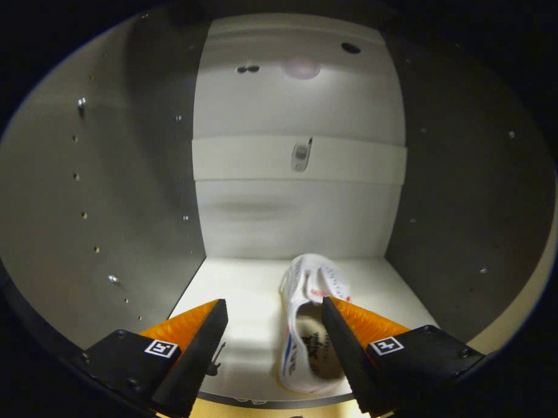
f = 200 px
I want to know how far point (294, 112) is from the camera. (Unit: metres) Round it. 0.26
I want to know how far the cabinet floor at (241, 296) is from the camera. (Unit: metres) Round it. 0.24
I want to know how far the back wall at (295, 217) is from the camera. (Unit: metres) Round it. 0.31
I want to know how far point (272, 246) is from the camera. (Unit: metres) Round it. 0.33
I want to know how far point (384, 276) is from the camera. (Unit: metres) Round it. 0.28
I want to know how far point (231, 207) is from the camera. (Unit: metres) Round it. 0.31
